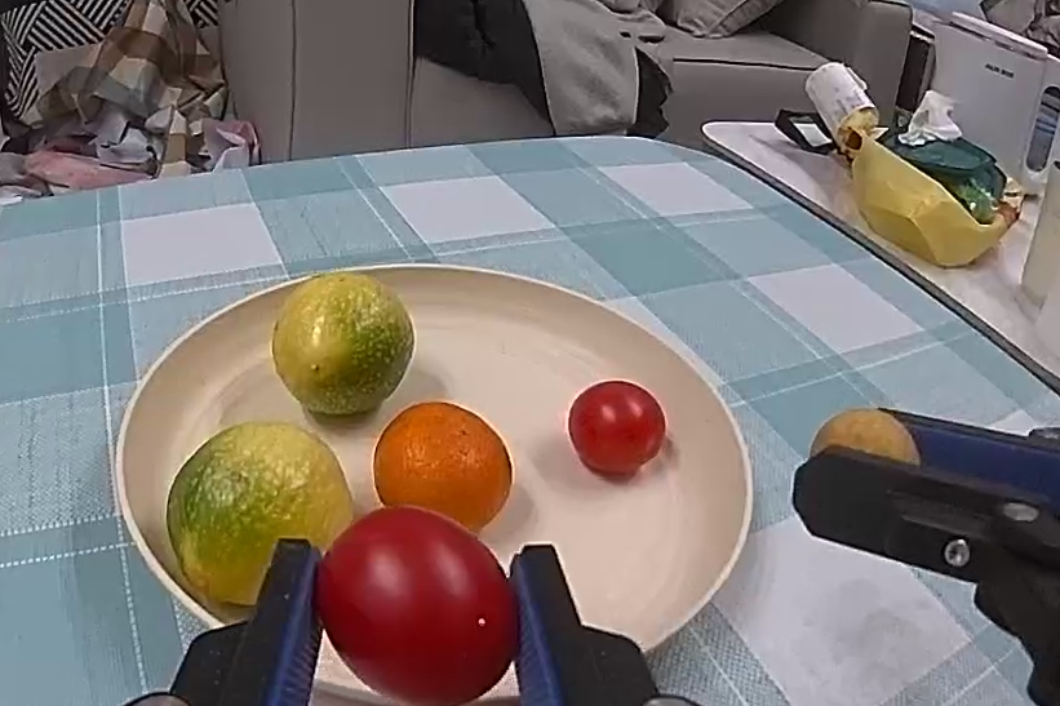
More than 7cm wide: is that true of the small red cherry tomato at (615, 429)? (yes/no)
No.
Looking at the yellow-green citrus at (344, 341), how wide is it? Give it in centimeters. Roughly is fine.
About 5cm.
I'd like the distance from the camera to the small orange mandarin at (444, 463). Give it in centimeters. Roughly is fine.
About 22cm.
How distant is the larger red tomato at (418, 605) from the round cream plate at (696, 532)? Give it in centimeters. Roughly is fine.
About 15cm.
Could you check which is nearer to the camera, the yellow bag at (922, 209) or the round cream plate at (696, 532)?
The round cream plate.
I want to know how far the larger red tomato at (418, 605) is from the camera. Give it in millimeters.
About 104mm.
